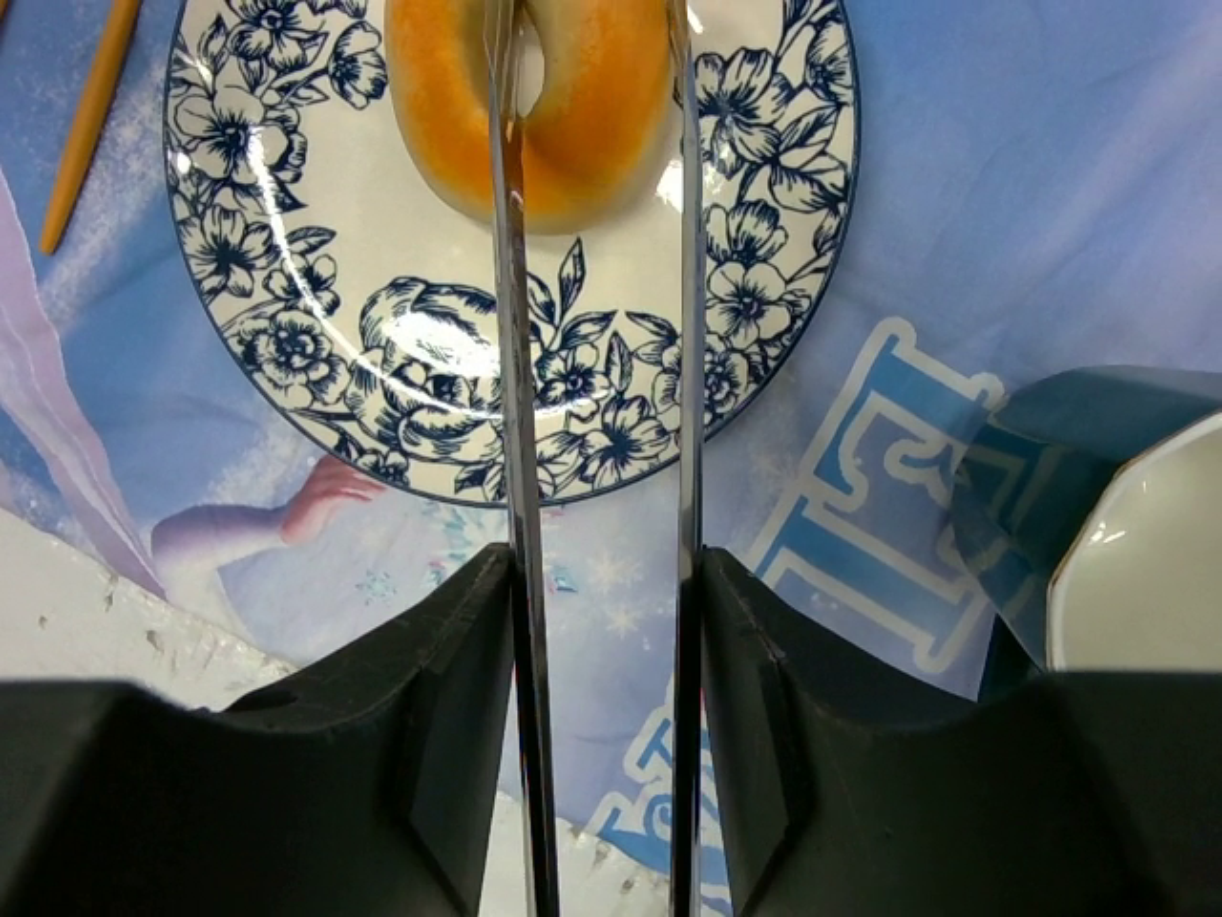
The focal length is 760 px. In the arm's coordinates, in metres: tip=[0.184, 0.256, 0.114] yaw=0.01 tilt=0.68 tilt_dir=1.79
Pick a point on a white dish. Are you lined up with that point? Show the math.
White dish: at (1146, 554)
Where the gripper would land if lowered straight down: (656, 467)
Offset right in the image ≈ 0.150 m
Offset up in the image ≈ -0.027 m
Image right, in the arm's axes = (cos(yaw), sin(yaw)) = (cos(0.01), sin(0.01)) = (1.000, 0.010)
Image up, in the arm's axes = (-sin(yaw), cos(yaw)) = (-0.010, 1.000)
Move = offset right * image right + offset up * image up = 0.150 * (1.000, 0.010) + (-0.027) * (-0.010, 1.000) = (0.150, -0.025) m
Goal = tip + move = (0.184, 0.256) + (0.150, -0.025) = (0.334, 0.231) m
Distance to move = sqrt(0.150^2 + (-0.025)^2) = 0.152 m
Lined up (within 0.02 m)? 0.152 >= 0.02, so no
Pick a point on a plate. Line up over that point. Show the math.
Plate: at (287, 247)
Where the gripper would land if lowered straight down: (656, 467)
Offset right in the image ≈ -0.126 m
Offset up in the image ≈ 0.070 m
Image right, in the arm's axes = (cos(yaw), sin(yaw)) = (cos(0.01), sin(0.01)) = (1.000, 0.010)
Image up, in the arm's axes = (-sin(yaw), cos(yaw)) = (-0.010, 1.000)
Move = offset right * image right + offset up * image up = -0.126 * (1.000, 0.010) + 0.070 * (-0.010, 1.000) = (-0.127, 0.069) m
Goal = tip + move = (0.184, 0.256) + (-0.127, 0.069) = (0.057, 0.325) m
Distance to move = sqrt((-0.127)^2 + 0.069^2) = 0.145 m
Lined up before moving (within 0.02 m)? 0.145 >= 0.02, so no
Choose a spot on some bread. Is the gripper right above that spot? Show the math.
Bread: at (449, 115)
Where the gripper would land if lowered straight down: (656, 467)
Offset right in the image ≈ -0.054 m
Offset up in the image ≈ 0.101 m
Image right, in the arm's axes = (cos(yaw), sin(yaw)) = (cos(0.01), sin(0.01)) = (1.000, 0.010)
Image up, in the arm's axes = (-sin(yaw), cos(yaw)) = (-0.010, 1.000)
Move = offset right * image right + offset up * image up = -0.054 * (1.000, 0.010) + 0.101 * (-0.010, 1.000) = (-0.055, 0.100) m
Goal = tip + move = (0.184, 0.256) + (-0.055, 0.100) = (0.129, 0.356) m
Distance to move = sqrt((-0.055)^2 + 0.100^2) = 0.114 m
Lined up (within 0.02 m)? 0.114 >= 0.02, so no
